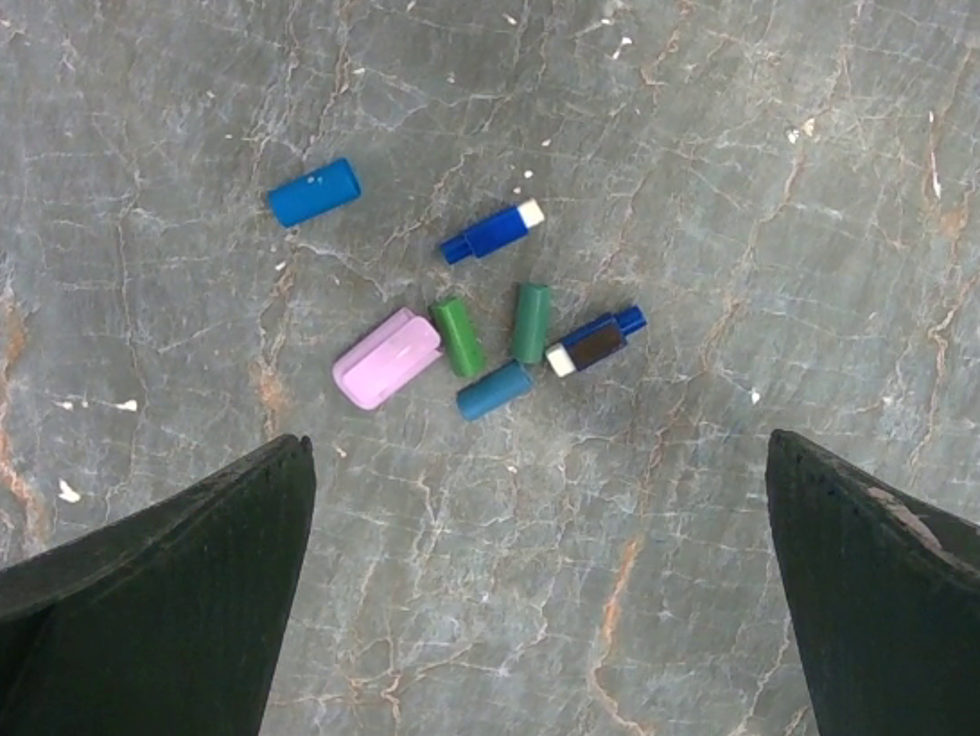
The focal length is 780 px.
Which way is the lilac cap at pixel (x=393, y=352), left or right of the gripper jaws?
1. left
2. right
1. left
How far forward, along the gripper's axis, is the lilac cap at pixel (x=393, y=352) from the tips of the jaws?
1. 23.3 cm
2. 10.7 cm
2. 10.7 cm
